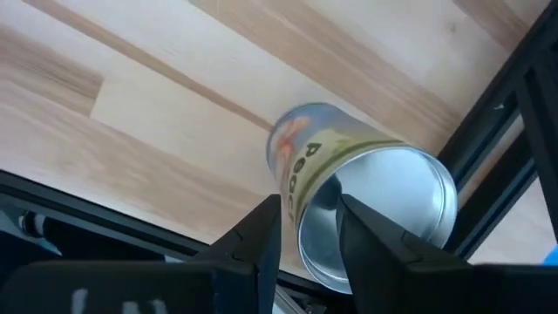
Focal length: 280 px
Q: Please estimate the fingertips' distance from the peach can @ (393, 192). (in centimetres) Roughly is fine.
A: 3
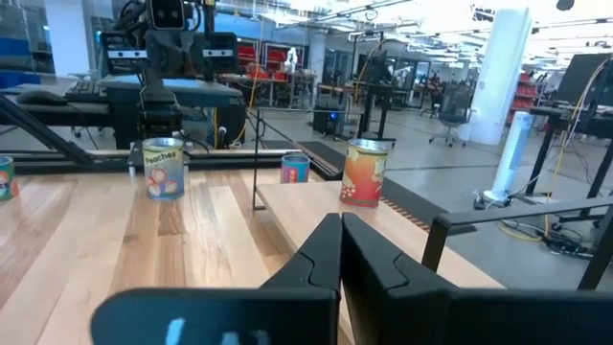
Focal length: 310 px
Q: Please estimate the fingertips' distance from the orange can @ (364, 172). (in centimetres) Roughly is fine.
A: 38
